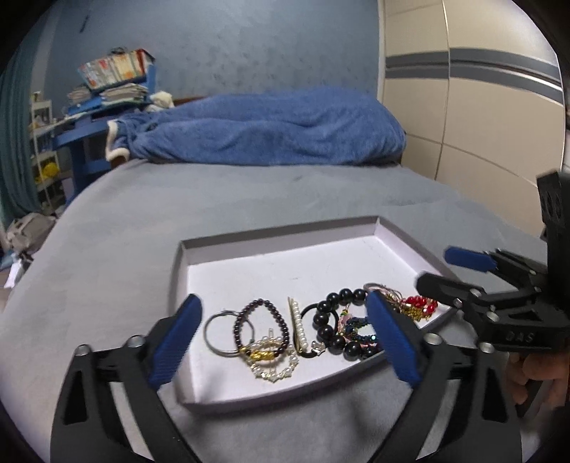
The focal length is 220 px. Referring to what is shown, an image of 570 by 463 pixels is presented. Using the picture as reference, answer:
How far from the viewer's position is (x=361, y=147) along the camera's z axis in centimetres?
86.6

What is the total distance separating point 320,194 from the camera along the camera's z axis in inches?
20.11

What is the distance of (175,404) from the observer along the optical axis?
0.112 metres

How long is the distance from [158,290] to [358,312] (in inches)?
8.65

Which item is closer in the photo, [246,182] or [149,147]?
[246,182]

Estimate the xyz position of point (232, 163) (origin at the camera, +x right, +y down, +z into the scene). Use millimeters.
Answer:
(-211, -290, 834)

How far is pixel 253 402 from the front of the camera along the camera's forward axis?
105 mm

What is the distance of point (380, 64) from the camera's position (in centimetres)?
145.1

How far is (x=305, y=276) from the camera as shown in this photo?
25.2 centimetres

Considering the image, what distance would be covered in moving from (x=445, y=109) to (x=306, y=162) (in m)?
1.172

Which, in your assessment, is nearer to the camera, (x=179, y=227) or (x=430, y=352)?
(x=430, y=352)

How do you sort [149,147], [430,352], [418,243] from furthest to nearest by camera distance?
[149,147] → [418,243] → [430,352]

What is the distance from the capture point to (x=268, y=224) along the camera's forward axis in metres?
0.368

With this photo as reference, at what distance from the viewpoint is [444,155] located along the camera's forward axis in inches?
45.48

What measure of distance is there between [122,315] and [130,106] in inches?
48.56

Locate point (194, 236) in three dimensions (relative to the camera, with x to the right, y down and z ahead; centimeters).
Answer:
(-14.1, 0.2, 32.1)

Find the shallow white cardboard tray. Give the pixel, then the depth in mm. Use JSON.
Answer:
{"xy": [185, 264], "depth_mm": 239}

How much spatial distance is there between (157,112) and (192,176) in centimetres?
73.0
